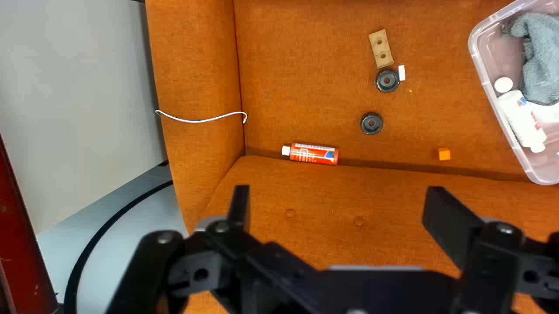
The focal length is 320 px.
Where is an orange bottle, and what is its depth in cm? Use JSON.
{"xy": [312, 153], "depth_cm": 95.8}
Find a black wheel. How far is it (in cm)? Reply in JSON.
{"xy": [371, 123], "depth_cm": 90.4}
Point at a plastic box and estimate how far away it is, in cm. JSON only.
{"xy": [496, 61], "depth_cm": 78.8}
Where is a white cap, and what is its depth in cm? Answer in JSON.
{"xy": [285, 150], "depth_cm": 98.8}
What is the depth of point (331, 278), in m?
0.084
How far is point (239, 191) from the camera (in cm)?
14.7
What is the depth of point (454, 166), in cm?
90.4
